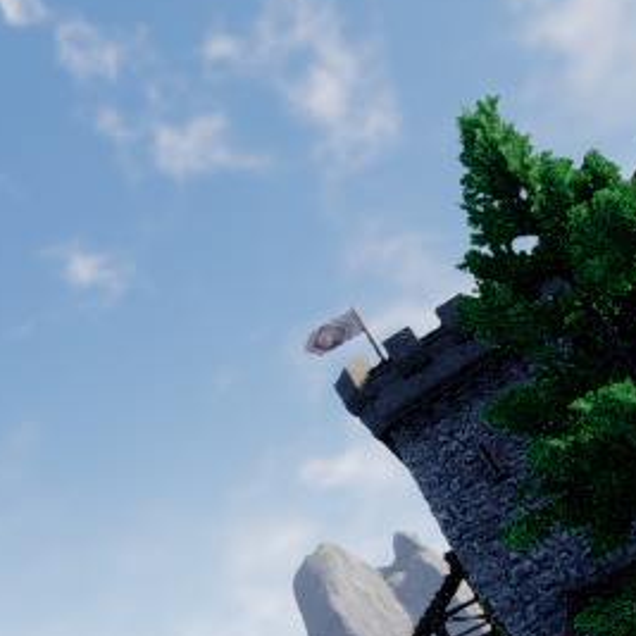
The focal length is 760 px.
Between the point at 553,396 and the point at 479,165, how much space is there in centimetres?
356

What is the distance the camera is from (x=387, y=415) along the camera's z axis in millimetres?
31454

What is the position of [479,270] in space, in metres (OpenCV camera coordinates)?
(2.23, -0.71, 10.96)

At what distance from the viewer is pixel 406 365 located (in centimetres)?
3171

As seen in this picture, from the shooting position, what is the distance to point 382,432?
31433 millimetres

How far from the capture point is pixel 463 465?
29.8 meters

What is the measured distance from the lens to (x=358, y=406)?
106ft

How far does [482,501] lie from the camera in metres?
29.0

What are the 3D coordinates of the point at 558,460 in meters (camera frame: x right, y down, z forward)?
(2.37, 1.40, 8.02)

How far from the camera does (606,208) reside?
29.2 feet

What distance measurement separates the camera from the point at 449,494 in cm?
2956

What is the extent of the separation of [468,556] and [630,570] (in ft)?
17.0

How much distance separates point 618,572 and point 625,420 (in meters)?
20.4

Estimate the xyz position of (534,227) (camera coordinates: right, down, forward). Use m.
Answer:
(2.92, -1.28, 10.70)

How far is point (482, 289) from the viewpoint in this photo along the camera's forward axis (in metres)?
9.95

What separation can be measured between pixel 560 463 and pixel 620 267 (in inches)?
108

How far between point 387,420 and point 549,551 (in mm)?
7555
